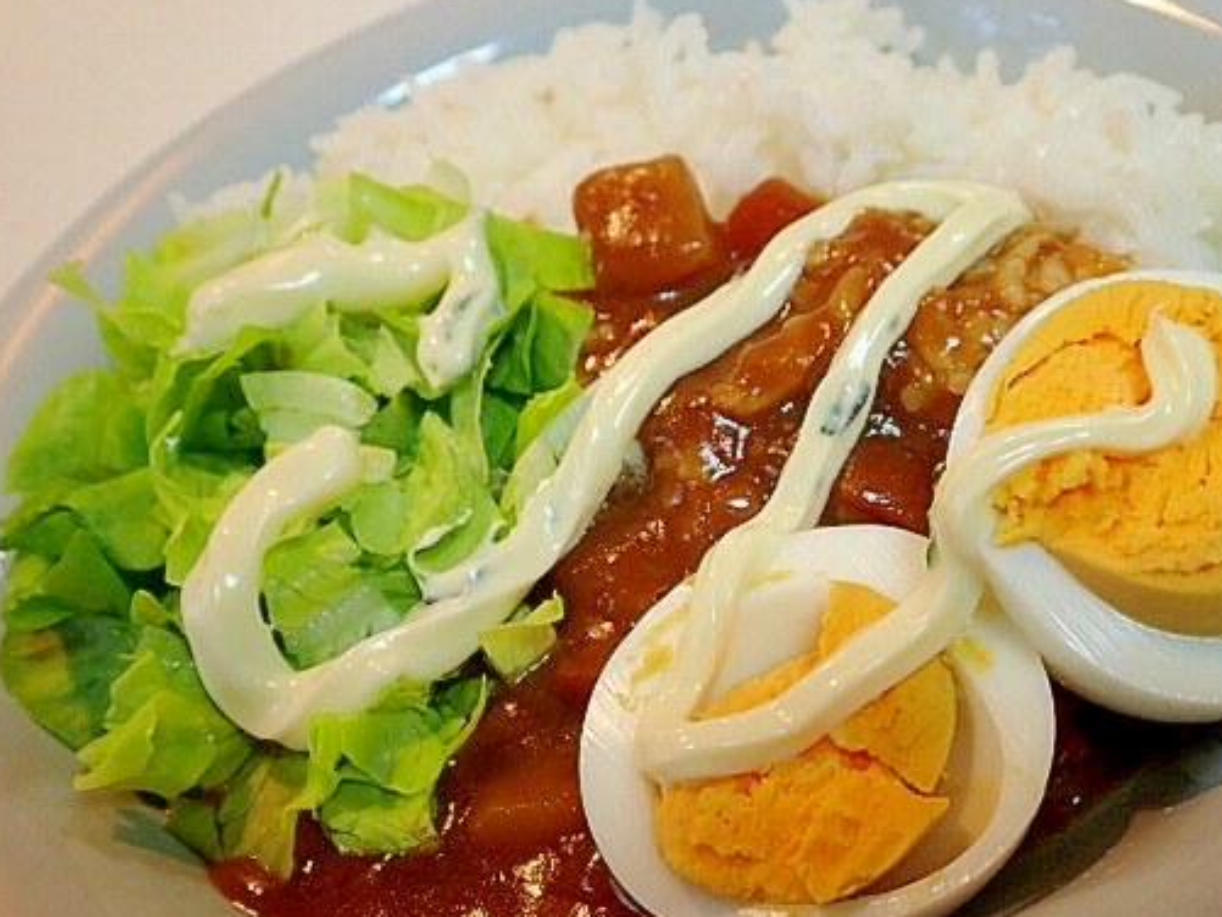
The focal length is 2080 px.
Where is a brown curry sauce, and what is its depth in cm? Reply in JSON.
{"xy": [637, 554], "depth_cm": 23.0}
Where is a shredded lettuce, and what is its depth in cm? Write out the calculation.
Position in the image: (330, 571)
Opposite edges: (135, 791), (457, 186)
Span in the image = √((457 − 135)² + (791 − 186)²) = 685 px
Actual span ≈ 7.8 cm
Depth = focal length × actual span ÷ span in the image = 2080 × 7.8 ÷ 685 = 23.7 cm
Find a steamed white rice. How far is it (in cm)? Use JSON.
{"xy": [842, 132], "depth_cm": 27.0}
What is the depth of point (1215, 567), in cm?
19.2
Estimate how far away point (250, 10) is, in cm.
33.7
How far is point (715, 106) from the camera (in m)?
0.28
